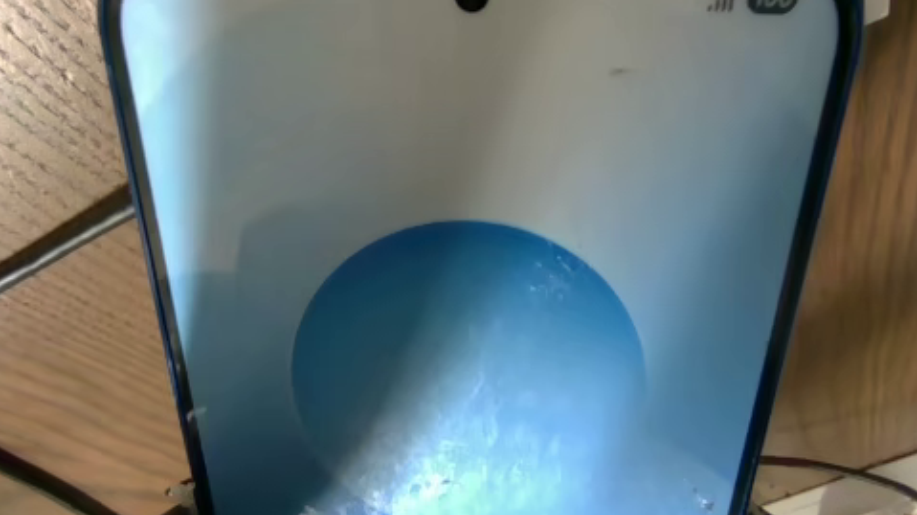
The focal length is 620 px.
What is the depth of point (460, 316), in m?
0.071
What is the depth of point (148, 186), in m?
0.067
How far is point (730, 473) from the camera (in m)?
0.079
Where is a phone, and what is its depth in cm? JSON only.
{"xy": [479, 171], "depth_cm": 6.4}
